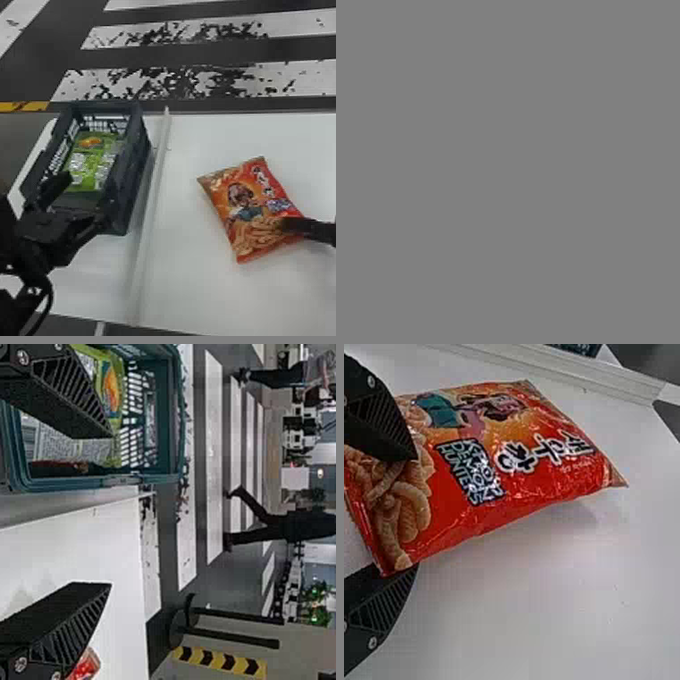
**Question:** Am I right that point 319,488 is closer to the camera than point 263,406, or not? Write 1 for yes and 0 for no.
**Answer:** 0

**Question:** Distance from camera to point 276,427 minus distance to the crate at 95,481: what is it?
**Answer:** 664 cm

**Question:** Is point 182,652 out past 400 cm from the camera? Write 1 for yes and 0 for no.
**Answer:** 0

